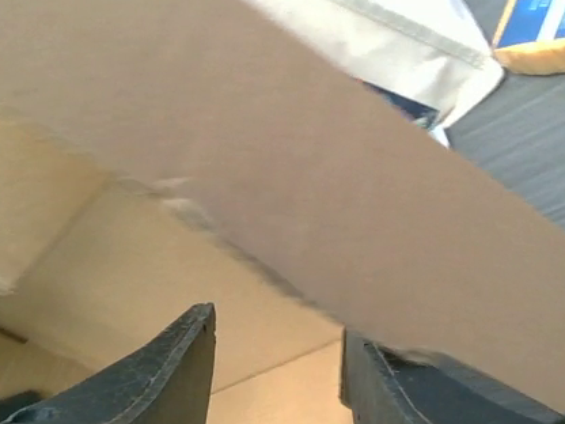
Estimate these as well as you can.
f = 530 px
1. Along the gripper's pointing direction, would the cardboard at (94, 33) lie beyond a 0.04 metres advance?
no
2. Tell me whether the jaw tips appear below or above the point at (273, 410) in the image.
above
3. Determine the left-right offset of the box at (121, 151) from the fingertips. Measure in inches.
left 1.1 inches
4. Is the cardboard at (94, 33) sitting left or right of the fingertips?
left
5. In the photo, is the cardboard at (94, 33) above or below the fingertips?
above
